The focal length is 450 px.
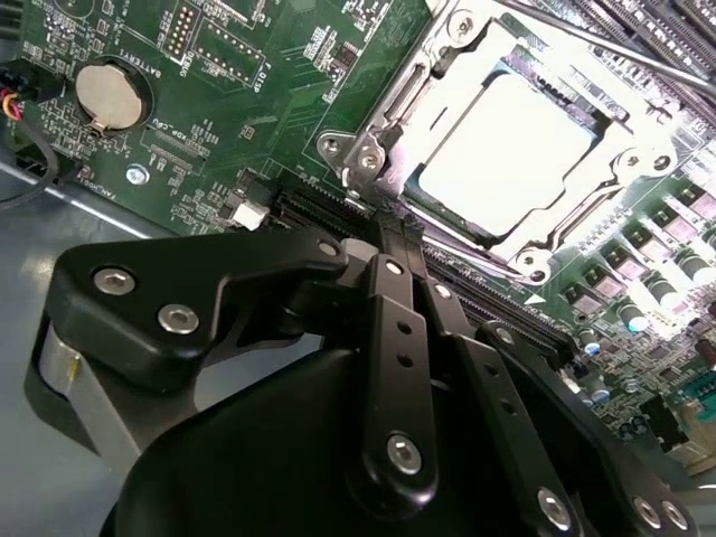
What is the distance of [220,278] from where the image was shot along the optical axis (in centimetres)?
8.5

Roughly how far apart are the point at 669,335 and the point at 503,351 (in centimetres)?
12.4

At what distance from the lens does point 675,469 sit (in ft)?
0.659

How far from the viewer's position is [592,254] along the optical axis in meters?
0.166

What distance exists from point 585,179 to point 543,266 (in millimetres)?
38

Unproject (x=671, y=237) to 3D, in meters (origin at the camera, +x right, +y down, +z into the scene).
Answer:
(0.111, -0.010, 0.155)

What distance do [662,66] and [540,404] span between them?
0.340 feet

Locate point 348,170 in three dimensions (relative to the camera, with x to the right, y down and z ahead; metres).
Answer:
(-0.003, -0.032, 0.147)

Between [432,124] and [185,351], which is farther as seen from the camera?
[432,124]

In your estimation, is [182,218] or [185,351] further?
[182,218]

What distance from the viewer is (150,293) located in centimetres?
7.3

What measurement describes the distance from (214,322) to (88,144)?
114 mm

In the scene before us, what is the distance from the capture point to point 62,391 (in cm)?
7.5

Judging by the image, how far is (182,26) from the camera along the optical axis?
129mm

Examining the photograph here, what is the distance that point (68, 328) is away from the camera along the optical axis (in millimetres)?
69

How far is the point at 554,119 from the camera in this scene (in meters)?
0.130

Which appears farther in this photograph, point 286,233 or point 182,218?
point 182,218

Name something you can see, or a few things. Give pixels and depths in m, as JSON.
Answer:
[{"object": "coin battery", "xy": [110, 91], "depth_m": 0.134}, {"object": "silver cpu cover", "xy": [386, 118], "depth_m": 0.135}, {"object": "thin metal lever rod", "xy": [638, 58], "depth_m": 0.126}]
